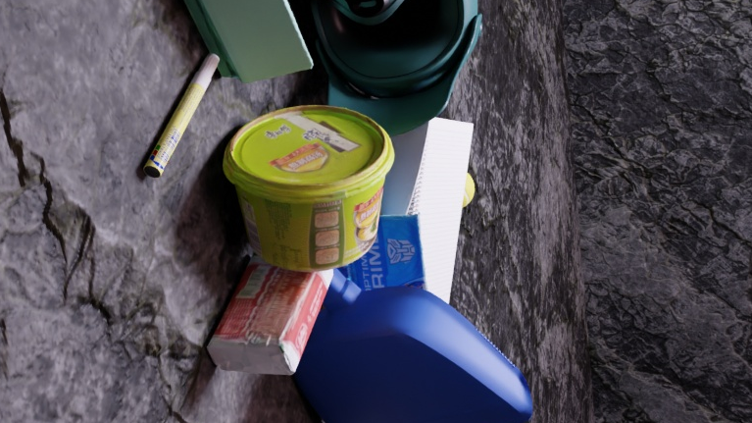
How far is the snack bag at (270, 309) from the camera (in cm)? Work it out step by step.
Edge pixels: (212, 360), (333, 270)
Real size ~ 13.0 cm
Apparent size = sqrt((333 - 212)**2 + (360 - 270)**2) = 151 px
Focal length ~ 900 px
Distance = focal length * real size / apparent size = 900 * 13.0 / 151 = 77.5 cm
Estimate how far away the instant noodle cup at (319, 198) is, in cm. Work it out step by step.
Edge pixels: (223, 162), (393, 162)
Real size ~ 14.9 cm
Apparent size = 393 - 223 = 170 px
Distance = focal length * real size / apparent size = 900 * 14.9 / 170 = 78.9 cm
